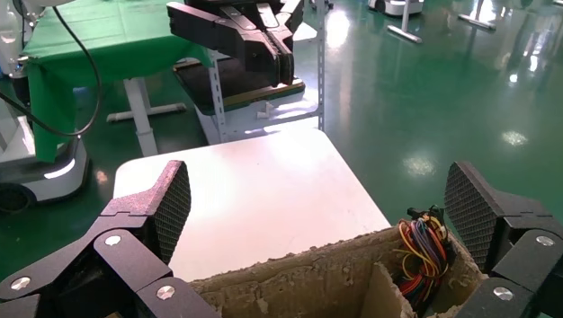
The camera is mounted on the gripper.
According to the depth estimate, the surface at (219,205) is 0.90 meters from the camera.
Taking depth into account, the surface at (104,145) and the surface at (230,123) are 0.99 meters apart.
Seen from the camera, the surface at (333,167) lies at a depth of 1.01 meters.
